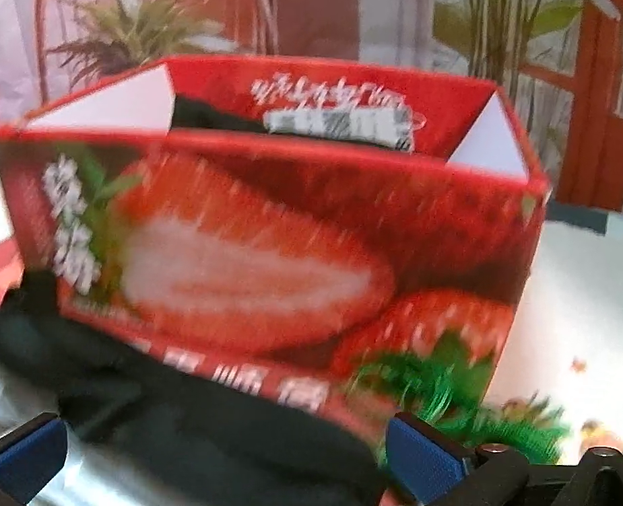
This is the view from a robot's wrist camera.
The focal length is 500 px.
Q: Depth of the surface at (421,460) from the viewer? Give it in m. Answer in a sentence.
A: I'd estimate 0.107 meters.
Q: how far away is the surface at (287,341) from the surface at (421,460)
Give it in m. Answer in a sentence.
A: The distance is about 0.169 meters.
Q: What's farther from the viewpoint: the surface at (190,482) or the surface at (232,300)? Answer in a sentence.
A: The farther one is the surface at (232,300).
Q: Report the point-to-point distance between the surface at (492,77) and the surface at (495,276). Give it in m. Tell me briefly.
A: About 0.486 meters, straight-line.
